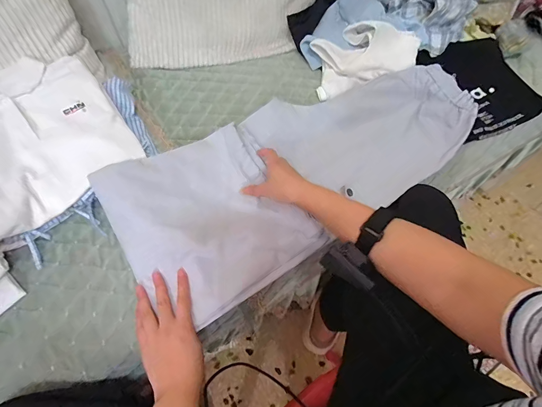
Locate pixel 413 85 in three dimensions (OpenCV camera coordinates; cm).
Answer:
(30.9, -25.4, 66.7)

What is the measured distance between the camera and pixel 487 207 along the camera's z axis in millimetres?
1128

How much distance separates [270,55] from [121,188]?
1.746 feet

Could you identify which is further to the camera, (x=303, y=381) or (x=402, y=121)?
(x=303, y=381)

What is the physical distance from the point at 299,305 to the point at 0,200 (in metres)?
0.677

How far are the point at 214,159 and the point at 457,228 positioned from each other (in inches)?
17.63

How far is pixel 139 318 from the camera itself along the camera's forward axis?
1.428ft

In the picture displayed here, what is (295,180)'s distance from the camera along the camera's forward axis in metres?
0.458

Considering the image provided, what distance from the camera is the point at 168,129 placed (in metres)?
0.656

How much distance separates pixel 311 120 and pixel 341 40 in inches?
11.48

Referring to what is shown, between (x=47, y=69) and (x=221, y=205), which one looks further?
(x=47, y=69)

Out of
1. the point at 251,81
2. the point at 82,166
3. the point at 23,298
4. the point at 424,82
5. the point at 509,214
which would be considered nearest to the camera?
the point at 23,298

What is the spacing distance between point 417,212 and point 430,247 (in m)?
0.234

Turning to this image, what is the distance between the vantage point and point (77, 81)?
1.904 ft

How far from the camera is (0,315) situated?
442 mm

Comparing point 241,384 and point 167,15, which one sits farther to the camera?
point 241,384

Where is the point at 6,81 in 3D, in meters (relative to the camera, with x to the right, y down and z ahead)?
(-0.475, -0.220, 0.555)

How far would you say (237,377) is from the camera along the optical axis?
0.798 metres

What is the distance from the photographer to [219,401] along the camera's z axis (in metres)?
0.770

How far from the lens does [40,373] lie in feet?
1.337

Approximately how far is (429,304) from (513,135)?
745mm

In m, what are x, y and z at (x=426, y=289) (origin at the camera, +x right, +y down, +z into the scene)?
(0.173, 0.096, 0.344)

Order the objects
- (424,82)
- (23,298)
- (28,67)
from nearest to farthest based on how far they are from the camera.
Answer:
1. (23,298)
2. (28,67)
3. (424,82)
